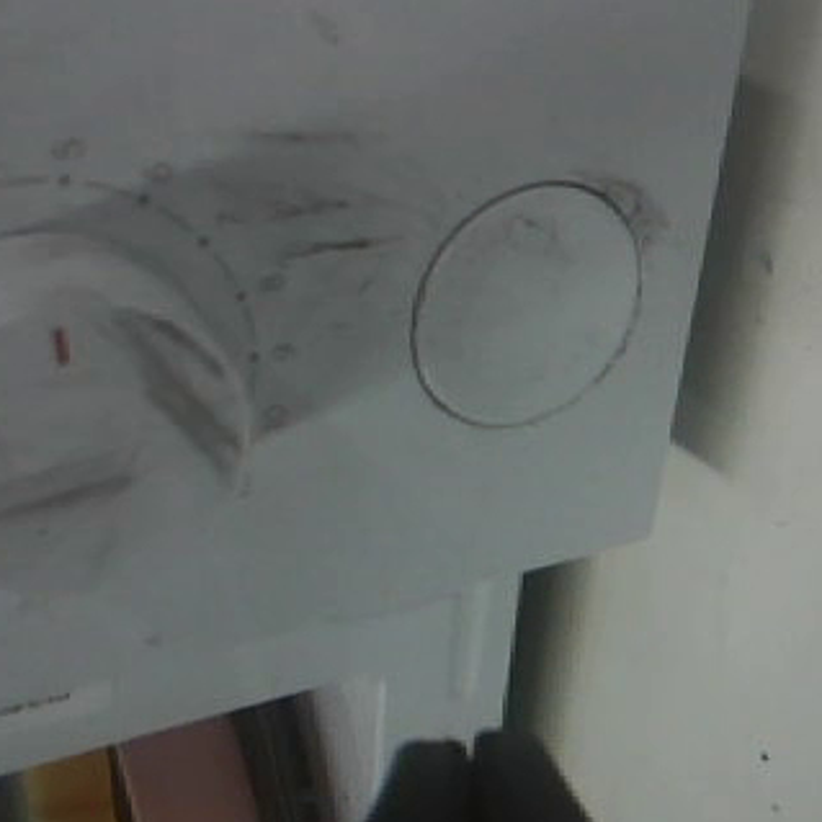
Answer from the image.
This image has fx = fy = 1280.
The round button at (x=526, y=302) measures 1.3 inches across.
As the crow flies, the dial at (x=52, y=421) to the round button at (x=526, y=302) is 2.6 inches.
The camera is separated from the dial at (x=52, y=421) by 5.1 inches.
